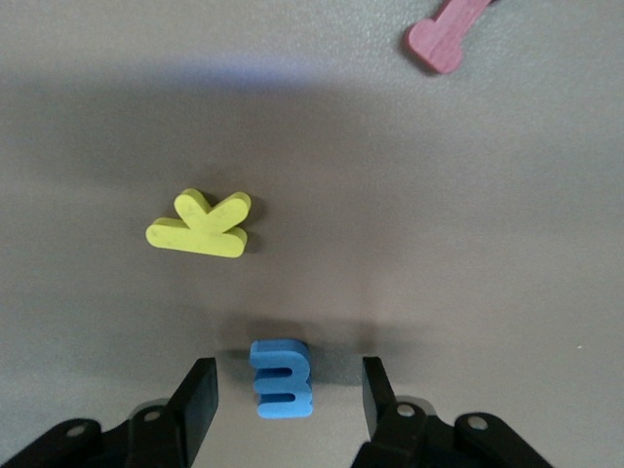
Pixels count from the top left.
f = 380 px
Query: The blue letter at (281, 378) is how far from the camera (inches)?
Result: 6.0 in
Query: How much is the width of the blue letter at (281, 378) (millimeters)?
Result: 22 mm
